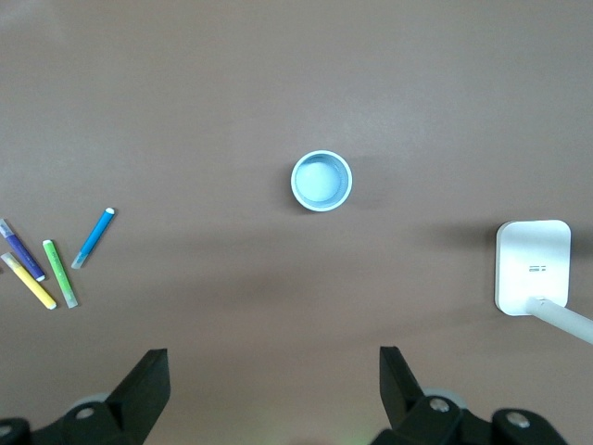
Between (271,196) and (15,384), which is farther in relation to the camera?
(15,384)

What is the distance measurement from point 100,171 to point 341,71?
18.07 inches

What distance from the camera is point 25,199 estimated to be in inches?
25.74

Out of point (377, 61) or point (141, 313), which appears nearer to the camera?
point (377, 61)

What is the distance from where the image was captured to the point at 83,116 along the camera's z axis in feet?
2.065

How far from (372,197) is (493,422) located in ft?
1.774

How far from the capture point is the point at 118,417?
11.1 cm

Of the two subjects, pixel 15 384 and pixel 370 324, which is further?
pixel 15 384

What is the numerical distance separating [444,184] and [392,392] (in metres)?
0.549

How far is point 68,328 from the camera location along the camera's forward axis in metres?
0.685

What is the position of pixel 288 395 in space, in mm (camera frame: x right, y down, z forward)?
(-19, 328, 683)

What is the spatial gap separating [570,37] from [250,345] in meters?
0.755

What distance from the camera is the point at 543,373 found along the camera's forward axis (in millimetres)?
654

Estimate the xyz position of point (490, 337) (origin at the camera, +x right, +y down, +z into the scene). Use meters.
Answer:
(0.350, 0.208, 0.650)

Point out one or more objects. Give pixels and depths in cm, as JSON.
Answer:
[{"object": "blue cup", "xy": [321, 181], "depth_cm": 61.3}, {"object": "blue marker", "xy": [94, 238], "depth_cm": 64.3}]

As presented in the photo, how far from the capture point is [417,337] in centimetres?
65.6

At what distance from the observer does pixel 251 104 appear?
614mm

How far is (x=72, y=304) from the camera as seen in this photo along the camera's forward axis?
66.7 centimetres
